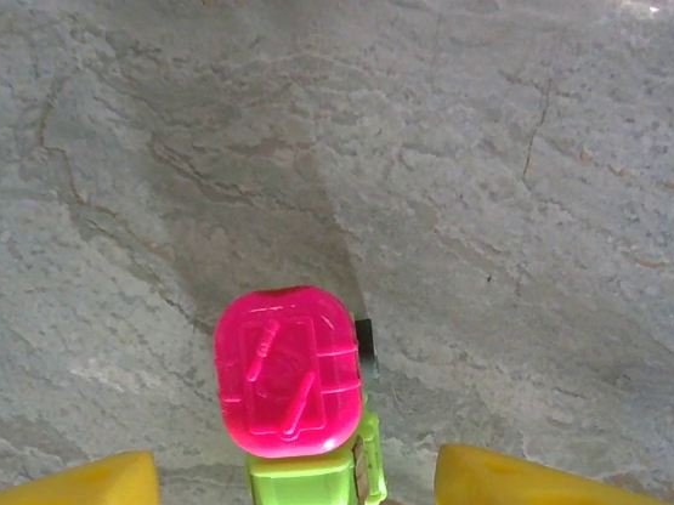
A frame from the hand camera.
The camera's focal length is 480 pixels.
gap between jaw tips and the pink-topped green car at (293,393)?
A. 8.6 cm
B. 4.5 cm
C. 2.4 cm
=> C. 2.4 cm
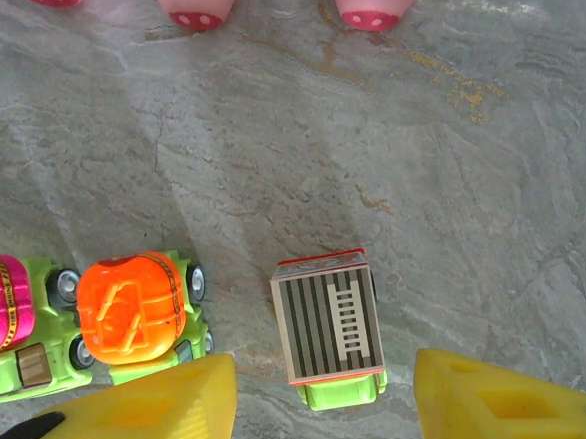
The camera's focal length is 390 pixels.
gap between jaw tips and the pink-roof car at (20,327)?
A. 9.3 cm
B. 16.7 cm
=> A. 9.3 cm
